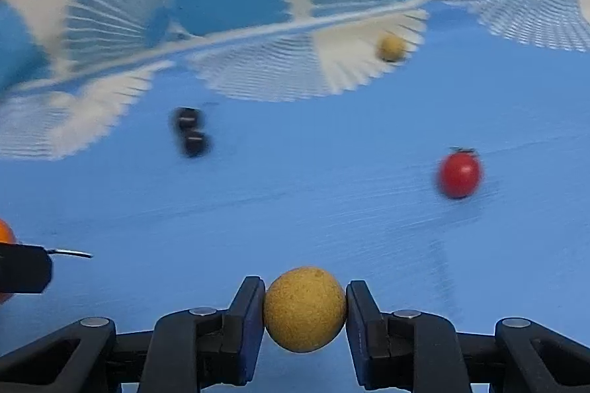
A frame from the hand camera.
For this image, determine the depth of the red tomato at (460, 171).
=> 341 millimeters
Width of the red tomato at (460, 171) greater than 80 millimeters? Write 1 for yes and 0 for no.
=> 0
